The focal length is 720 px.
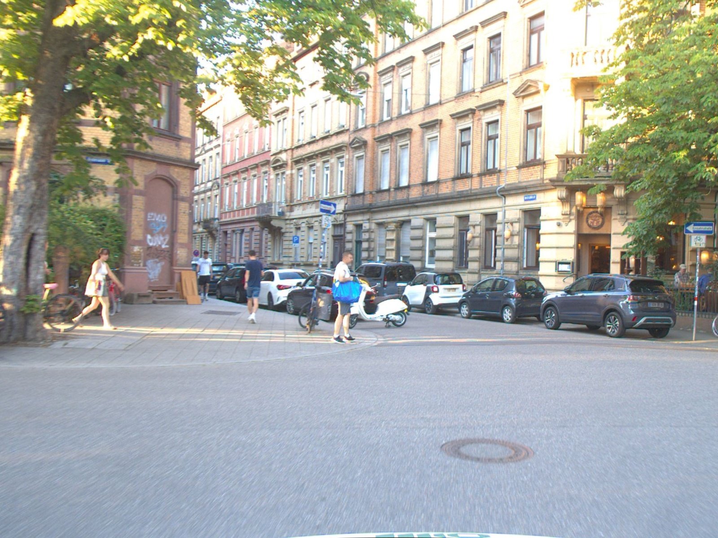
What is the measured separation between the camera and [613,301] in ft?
60.5

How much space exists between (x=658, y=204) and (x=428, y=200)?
15585mm

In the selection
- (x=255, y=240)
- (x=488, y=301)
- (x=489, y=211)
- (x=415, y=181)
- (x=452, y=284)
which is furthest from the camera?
(x=255, y=240)

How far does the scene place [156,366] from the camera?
11.4m

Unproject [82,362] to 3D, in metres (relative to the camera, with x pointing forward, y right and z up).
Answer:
(11.51, -4.30, -1.38)

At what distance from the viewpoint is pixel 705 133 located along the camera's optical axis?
55.2 ft

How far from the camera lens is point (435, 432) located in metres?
6.67

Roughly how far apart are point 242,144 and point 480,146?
34659 millimetres

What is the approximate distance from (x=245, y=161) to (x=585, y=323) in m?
44.6

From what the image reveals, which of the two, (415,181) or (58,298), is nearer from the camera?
(58,298)

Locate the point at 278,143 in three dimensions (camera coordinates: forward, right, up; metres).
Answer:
(53.13, -5.83, 8.76)

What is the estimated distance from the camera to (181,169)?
24.8 metres

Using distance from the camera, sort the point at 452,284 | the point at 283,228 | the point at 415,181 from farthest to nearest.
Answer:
the point at 283,228, the point at 415,181, the point at 452,284

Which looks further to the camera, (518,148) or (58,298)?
(518,148)

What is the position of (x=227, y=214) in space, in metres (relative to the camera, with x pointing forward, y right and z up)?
(64.41, -11.52, 4.62)

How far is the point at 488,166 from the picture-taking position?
3019 cm

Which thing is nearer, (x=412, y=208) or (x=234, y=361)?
(x=234, y=361)

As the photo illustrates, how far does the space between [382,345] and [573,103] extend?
14571 millimetres

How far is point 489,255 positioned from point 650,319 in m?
12.8

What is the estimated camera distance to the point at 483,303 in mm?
24292

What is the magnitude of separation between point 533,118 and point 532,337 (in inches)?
522

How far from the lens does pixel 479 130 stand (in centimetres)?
3059

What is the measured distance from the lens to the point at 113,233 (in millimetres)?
21138
